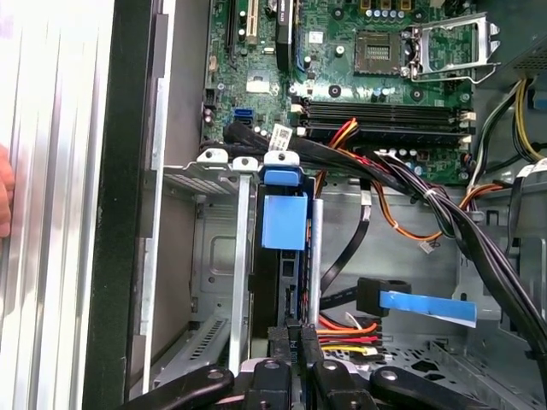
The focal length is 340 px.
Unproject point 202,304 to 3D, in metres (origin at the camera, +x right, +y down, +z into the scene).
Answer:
(-0.064, 0.089, 0.314)

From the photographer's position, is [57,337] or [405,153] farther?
[57,337]

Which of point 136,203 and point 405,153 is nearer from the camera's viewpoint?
point 136,203

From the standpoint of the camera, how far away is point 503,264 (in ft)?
0.687

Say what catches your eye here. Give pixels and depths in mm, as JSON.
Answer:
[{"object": "blue tag", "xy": [389, 301], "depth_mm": 134}]

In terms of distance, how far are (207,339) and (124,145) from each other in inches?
6.18

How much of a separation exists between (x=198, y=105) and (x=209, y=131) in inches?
0.98

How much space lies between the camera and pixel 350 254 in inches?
10.66

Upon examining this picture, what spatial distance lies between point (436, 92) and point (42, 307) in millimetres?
426

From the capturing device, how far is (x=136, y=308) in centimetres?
15.3

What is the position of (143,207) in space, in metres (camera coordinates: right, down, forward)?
(-0.059, -0.001, 0.155)

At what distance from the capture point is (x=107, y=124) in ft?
0.503

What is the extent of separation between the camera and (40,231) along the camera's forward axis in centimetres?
33.1

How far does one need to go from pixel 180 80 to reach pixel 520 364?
31.5 cm

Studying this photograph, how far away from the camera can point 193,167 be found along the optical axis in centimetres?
17.3

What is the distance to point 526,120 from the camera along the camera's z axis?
0.313 meters

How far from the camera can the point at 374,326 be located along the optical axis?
0.180 metres

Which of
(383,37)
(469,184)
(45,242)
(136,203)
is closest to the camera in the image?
(136,203)
